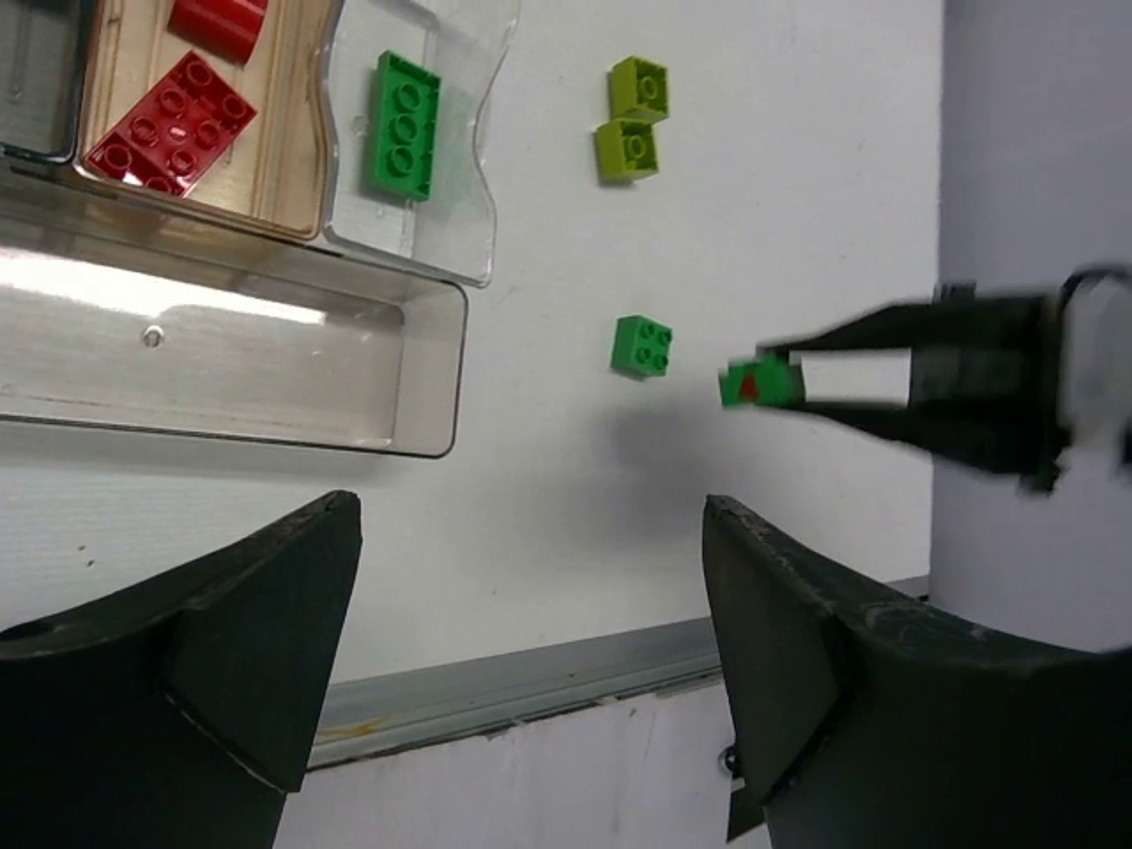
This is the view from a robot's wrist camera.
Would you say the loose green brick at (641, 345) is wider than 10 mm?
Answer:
yes
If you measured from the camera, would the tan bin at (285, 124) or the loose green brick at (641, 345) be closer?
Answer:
tan bin
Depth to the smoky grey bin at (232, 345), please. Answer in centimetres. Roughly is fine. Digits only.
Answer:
30
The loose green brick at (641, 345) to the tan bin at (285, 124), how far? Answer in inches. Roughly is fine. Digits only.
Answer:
9
